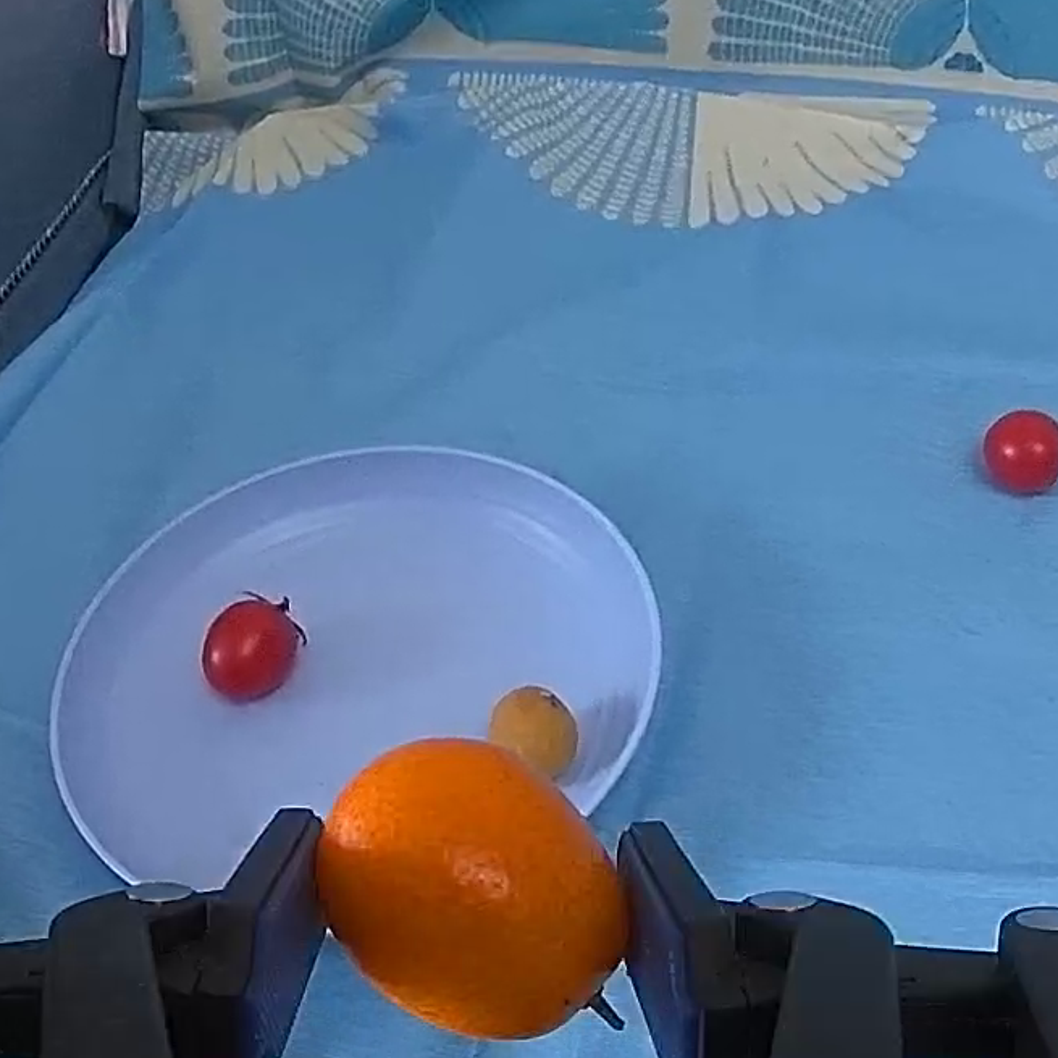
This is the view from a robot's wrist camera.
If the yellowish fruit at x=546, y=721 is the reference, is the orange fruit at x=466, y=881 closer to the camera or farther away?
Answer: closer
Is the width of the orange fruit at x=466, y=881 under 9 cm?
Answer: yes
